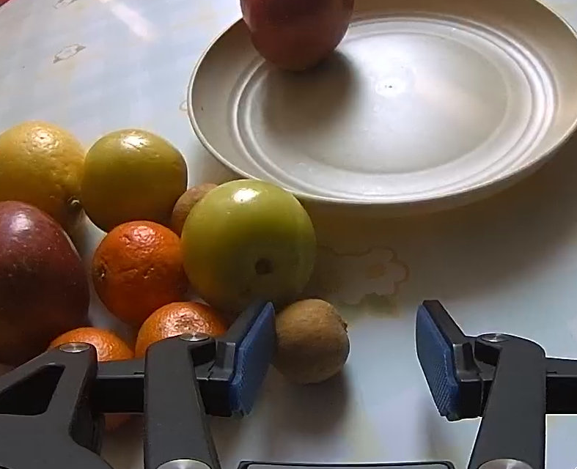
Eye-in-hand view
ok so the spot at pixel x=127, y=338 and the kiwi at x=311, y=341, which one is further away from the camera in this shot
the spot at pixel x=127, y=338
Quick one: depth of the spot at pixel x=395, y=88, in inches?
10.5 inches
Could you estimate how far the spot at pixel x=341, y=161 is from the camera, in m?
0.243 metres
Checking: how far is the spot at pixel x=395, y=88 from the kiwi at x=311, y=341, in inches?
6.0 inches
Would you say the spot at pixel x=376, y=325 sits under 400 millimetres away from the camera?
yep
